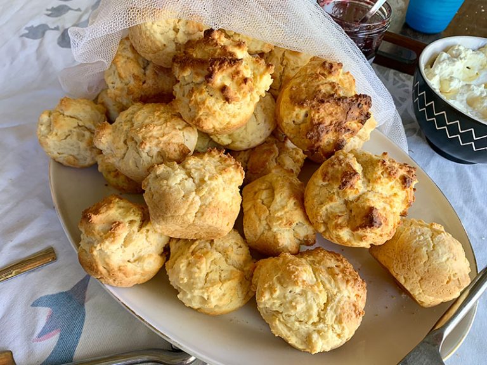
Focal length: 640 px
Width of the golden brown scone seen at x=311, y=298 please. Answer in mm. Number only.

68

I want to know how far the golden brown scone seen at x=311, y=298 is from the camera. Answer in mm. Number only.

369

